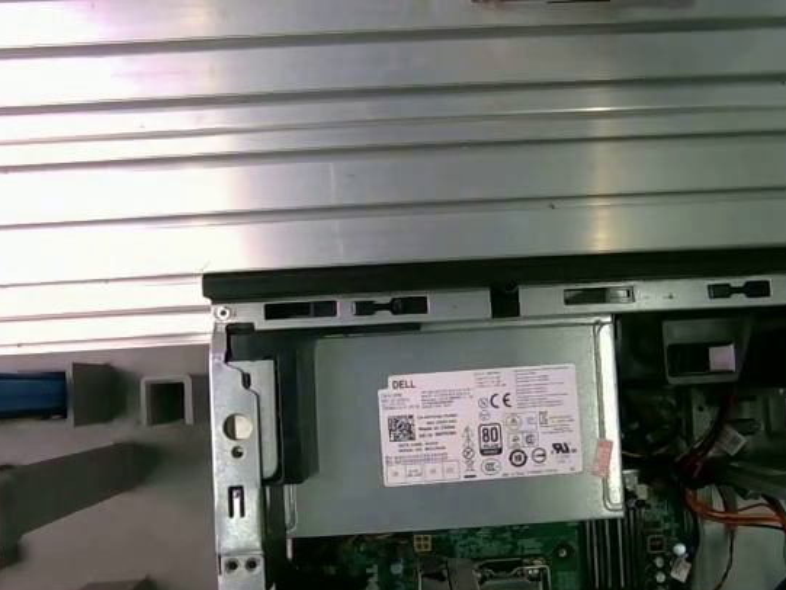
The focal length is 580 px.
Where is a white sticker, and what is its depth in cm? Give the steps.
Position in the image: (456, 438)
Edges: (381, 432), (578, 417)
Span in the image = √((578 - 381)² + (432 - 417)²) = 198 px
Physical span ≈ 7.7 cm
Depth = focal length · physical span / span in the image = 580 · 7.7 / 198 = 22.6 cm
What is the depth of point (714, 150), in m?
0.392
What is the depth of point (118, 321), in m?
0.379
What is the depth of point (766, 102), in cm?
39.3
